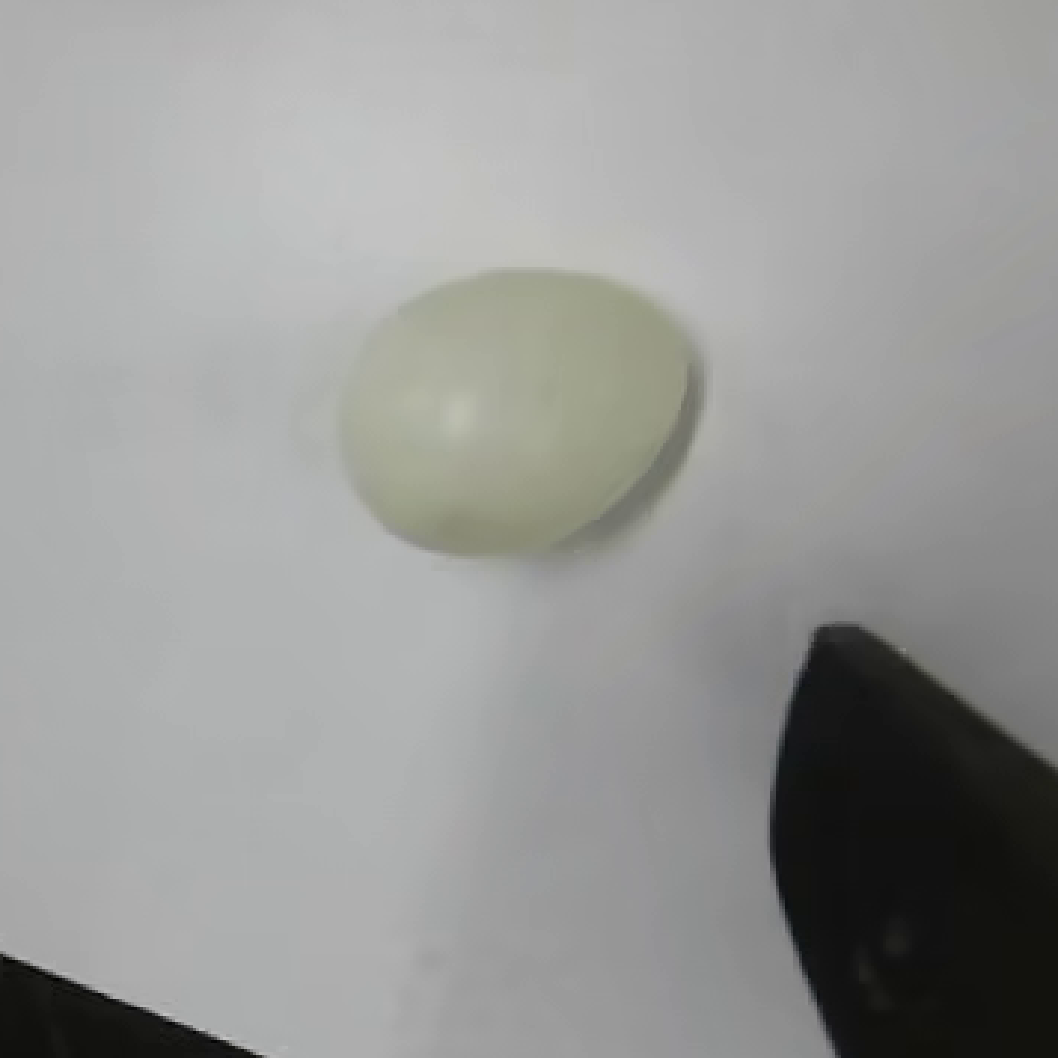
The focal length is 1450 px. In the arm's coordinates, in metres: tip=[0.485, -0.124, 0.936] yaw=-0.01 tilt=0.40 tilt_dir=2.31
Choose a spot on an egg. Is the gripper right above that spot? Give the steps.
Egg: pixel (509, 411)
Spot straight below the gripper: (567, 514)
Gap right in the picture: about -0.009 m
Gap up in the picture: about 0.016 m
Picture right, in the arm's axes = (cos(yaw), sin(yaw)) = (cos(-0.01), sin(-0.01)) = (1.000, -0.010)
Picture up, in the arm's axes = (-sin(yaw), cos(yaw)) = (0.010, 1.000)
Move = gap right * picture right + gap up * picture up = -0.009 * (1.000, -0.010) + 0.016 * (0.010, 1.000) = (-0.009, 0.016) m
Goal = tip + move = (0.485, -0.124) + (-0.009, 0.016) = (0.476, -0.108) m
Distance to move = sqrt((-0.009)^2 + 0.016^2) = 0.018 m
Lined up (within 0.02 m)? 0.018 < 0.02, so yes
